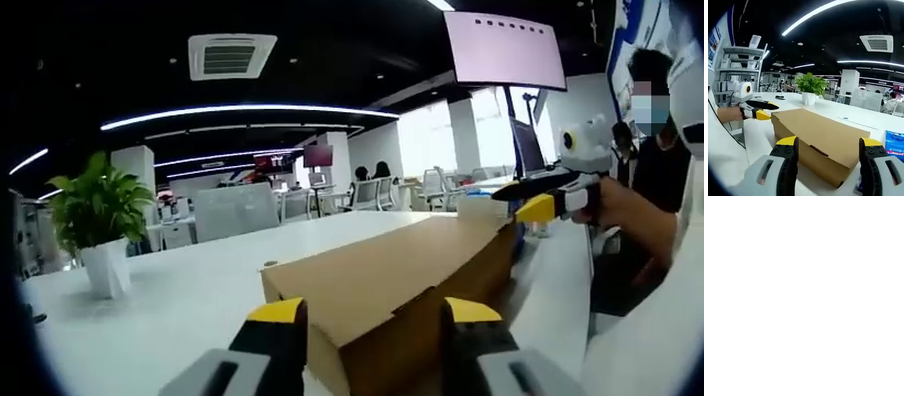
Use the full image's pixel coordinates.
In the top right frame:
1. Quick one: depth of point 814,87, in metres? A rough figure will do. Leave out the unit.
0.85
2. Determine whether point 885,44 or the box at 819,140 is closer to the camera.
box at 819,140
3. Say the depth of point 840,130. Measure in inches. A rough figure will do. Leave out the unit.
8
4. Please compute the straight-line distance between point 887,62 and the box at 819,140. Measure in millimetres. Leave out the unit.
4297
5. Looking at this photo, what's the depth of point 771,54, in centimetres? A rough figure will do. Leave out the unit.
433
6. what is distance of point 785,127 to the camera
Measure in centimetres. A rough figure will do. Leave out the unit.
20
